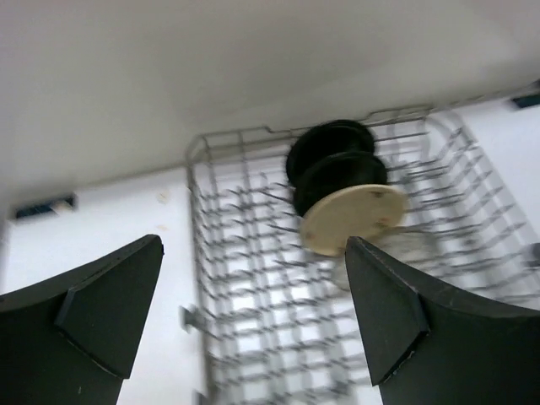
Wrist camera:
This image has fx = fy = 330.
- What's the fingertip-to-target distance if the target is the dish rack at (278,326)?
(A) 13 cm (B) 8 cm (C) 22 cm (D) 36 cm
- D
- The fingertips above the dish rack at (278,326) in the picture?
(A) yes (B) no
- A
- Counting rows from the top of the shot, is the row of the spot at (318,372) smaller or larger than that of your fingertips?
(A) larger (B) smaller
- A
